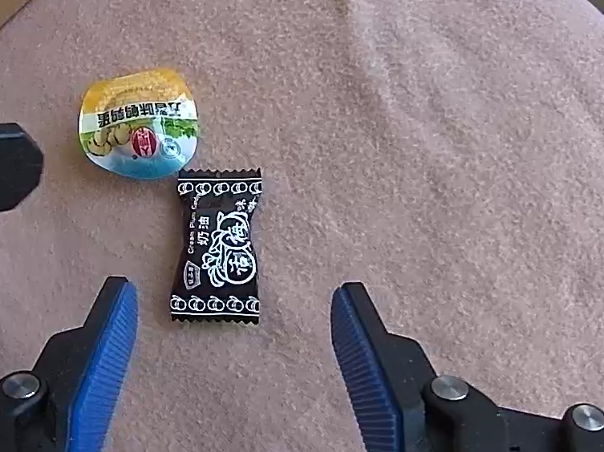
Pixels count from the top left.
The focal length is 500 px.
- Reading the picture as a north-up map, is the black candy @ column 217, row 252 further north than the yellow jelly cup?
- No.
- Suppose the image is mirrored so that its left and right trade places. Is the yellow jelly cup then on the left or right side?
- Right.
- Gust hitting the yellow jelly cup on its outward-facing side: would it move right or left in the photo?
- Right.
